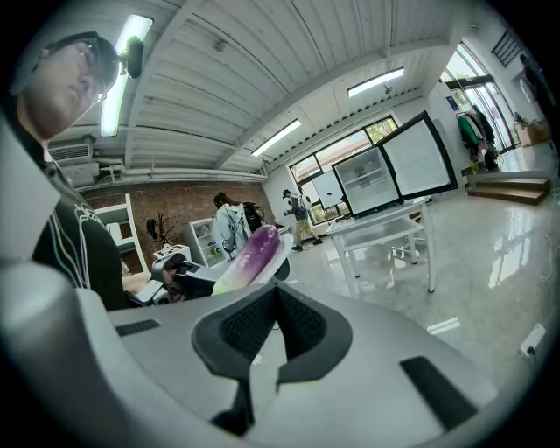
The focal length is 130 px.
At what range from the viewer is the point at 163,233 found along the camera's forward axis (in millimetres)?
1586

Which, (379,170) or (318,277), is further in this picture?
(318,277)

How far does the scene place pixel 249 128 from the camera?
2327 mm

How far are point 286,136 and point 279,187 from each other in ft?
5.58

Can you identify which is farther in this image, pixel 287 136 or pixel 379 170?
pixel 287 136

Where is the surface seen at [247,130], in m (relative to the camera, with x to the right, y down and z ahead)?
(-0.652, -1.849, 2.369)

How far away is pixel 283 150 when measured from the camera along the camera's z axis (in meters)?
3.82

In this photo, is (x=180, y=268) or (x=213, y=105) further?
(x=213, y=105)

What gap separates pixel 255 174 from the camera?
4045 mm

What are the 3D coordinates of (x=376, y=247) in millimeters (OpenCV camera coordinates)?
(1612, 434, 1877)

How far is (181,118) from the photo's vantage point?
1427mm

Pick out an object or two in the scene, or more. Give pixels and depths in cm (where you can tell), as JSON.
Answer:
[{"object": "brick wall", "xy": [176, 199], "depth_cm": 226.3}, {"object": "ribbed white ceiling", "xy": [262, 52]}]

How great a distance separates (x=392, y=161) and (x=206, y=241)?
9.145 feet

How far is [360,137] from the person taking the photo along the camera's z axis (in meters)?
3.19

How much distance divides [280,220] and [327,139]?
9.994 feet

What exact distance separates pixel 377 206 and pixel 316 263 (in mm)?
1827

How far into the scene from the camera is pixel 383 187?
1001 mm

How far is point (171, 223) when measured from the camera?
81.32 inches
